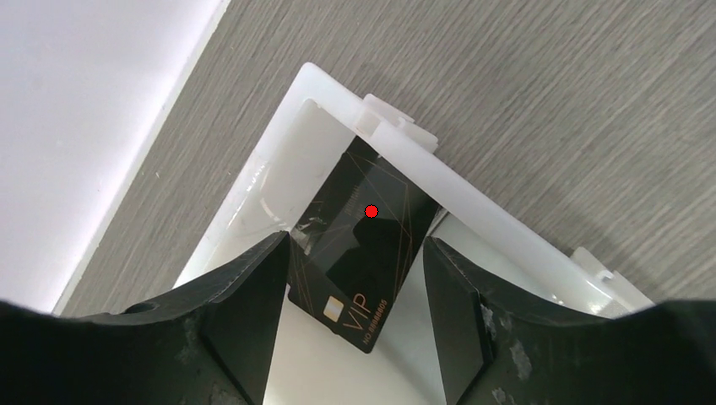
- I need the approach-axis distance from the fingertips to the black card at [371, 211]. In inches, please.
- ~1.1 inches
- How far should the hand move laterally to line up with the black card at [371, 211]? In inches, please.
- 0.3 inches right
